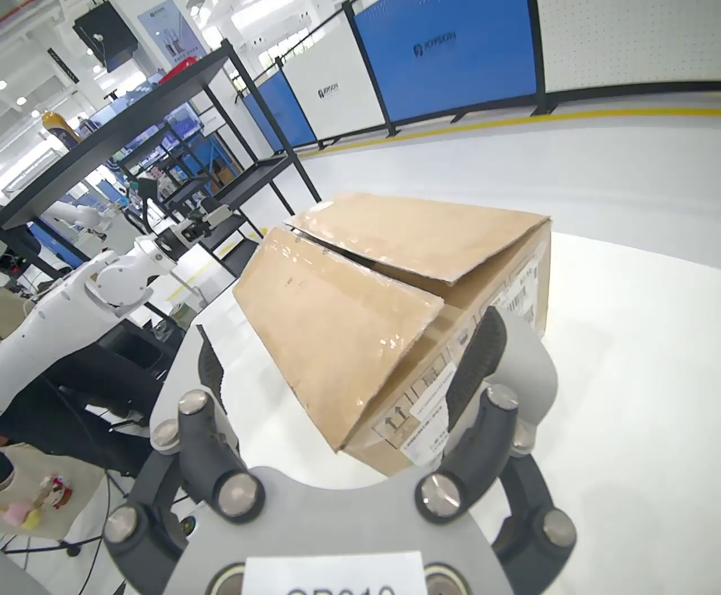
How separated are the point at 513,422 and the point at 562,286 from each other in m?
0.363

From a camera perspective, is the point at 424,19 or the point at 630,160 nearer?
the point at 630,160

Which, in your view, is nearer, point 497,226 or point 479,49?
point 497,226

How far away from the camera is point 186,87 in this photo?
0.803 meters

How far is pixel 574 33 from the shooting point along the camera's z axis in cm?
140.2

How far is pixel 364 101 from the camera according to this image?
2.880 m

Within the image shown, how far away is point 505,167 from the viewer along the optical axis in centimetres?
160.4

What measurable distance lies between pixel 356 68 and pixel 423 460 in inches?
134.74

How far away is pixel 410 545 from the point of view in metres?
0.054

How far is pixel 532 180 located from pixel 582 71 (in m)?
0.936

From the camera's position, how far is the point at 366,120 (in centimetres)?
307.2

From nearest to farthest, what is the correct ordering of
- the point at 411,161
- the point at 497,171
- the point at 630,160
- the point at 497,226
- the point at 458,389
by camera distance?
the point at 458,389
the point at 497,226
the point at 630,160
the point at 497,171
the point at 411,161

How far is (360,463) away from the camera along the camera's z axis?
32.6 centimetres

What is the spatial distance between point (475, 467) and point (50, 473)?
1372mm

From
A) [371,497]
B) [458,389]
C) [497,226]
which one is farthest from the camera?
[497,226]

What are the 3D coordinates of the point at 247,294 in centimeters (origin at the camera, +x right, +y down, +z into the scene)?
(-13.2, -0.4, 35.6)

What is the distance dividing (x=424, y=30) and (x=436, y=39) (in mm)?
117

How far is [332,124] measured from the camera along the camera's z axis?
3.510 meters

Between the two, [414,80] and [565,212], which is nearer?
[565,212]

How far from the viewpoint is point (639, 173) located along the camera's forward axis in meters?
1.128

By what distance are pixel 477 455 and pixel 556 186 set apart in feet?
5.673

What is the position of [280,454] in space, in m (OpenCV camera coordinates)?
(-0.094, 0.215, 0.382)

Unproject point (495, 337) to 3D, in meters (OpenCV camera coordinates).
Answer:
(0.047, 0.012, 0.087)
